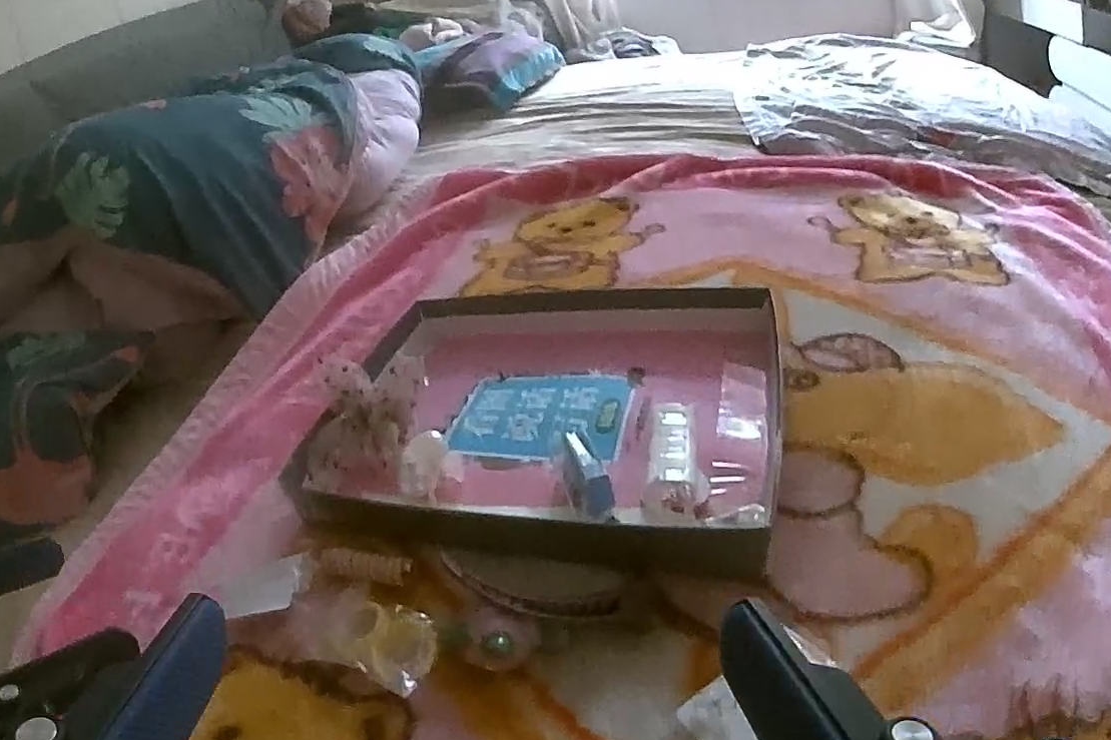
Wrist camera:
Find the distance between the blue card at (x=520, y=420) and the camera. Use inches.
Around 16.7 in.

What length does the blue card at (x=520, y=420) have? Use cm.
Around 12.1 cm.

